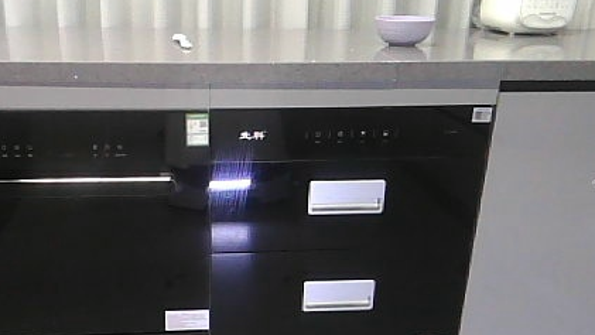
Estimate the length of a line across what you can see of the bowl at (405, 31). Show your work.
True size ≈ 10.8 cm
Edges: (379, 31), (430, 31)
Apparent size = 430 - 379 = 51 px
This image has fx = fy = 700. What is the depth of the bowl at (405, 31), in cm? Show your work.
Depth = focal length · true size / apparent size = 700 · 10.8 / 51 = 148.2 cm
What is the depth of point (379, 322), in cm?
161.6
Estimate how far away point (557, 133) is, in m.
1.453
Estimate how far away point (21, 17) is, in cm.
188.7
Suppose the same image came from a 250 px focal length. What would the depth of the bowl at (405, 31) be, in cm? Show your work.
Depth = focal length · true size / apparent size = 250 · 10.8 / 51 = 52.9 cm
